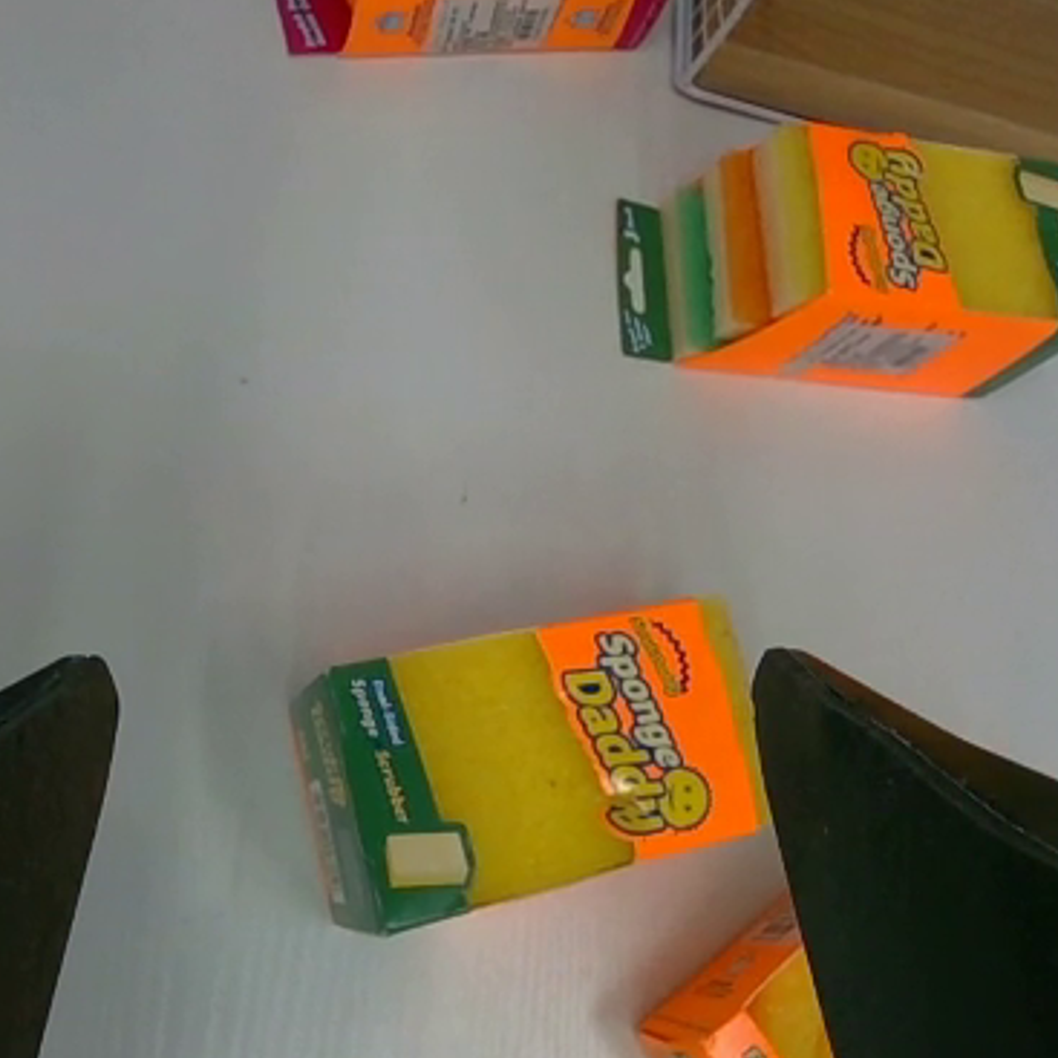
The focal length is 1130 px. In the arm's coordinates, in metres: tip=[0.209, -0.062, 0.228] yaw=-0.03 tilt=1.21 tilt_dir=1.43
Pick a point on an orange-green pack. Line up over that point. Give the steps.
Orange-green pack: at (514, 765)
Spot straight below the gripper: (252, 819)
Offset right in the picture: about 0.063 m
Offset up in the picture: about 0.011 m
Picture right, in the arm's axes = (cos(yaw), sin(yaw)) = (cos(-0.03), sin(-0.03)) = (1.000, -0.030)
Picture up, in the arm's axes = (-sin(yaw), cos(yaw)) = (0.030, 1.000)
Move = offset right * picture right + offset up * picture up = 0.063 * (1.000, -0.030) + 0.011 * (0.030, 1.000) = (0.063, 0.009) m
New position = tip + move = (0.209, -0.062) + (0.063, 0.009) = (0.272, -0.053) m
Distance to move = sqrt(0.063^2 + 0.009^2) = 0.064 m
Lined up already (within 0.02 m)? 0.064 >= 0.02, so no
